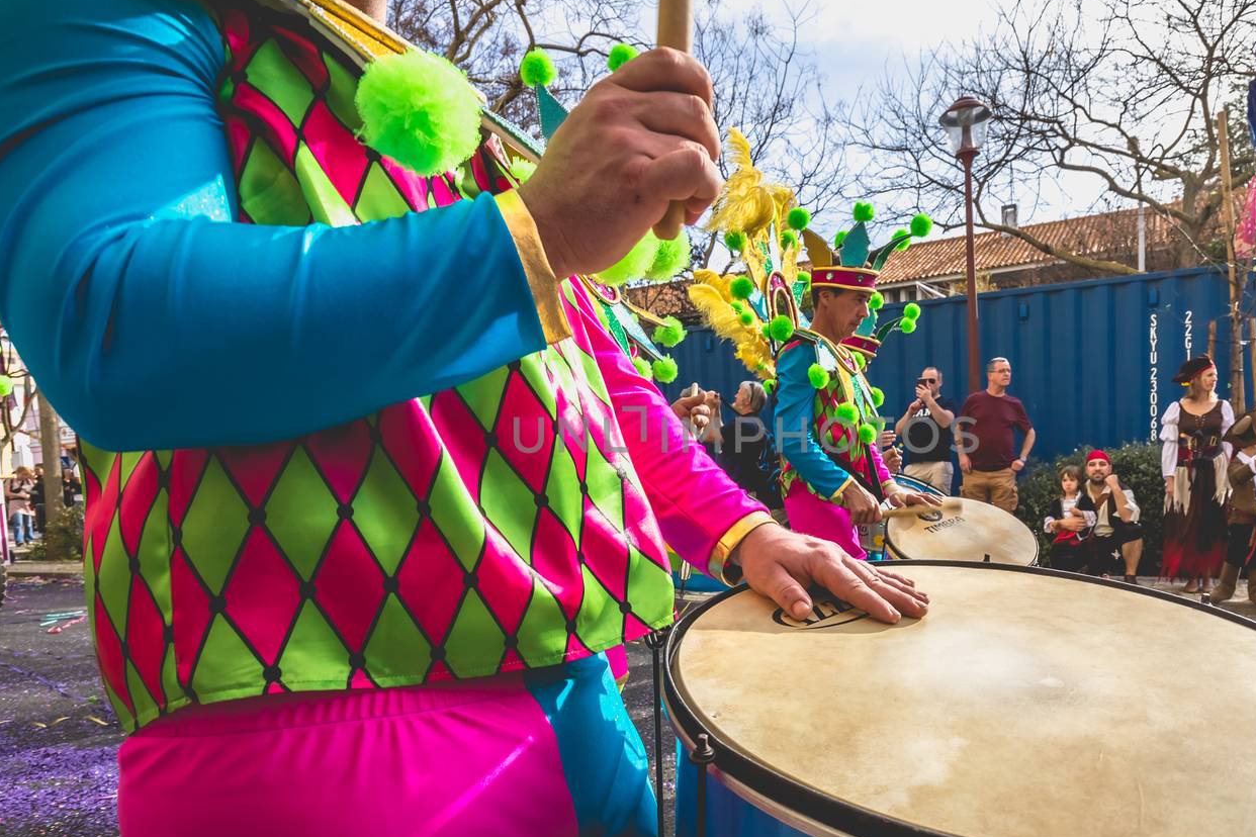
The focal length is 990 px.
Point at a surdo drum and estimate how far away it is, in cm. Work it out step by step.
Location: (963, 535)
Edge pixels: (887, 532), (1039, 543)
Size in the image = √((1039 − 887)² + (543 − 532)²) = 152 px
Real size ≈ 54.0 cm
Distance from the camera = focal length × real size / size in the image = 990 × 54.0 / 152 = 351.7 cm
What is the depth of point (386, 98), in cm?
109.9
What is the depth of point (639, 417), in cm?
150.1
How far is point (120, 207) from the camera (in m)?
0.995
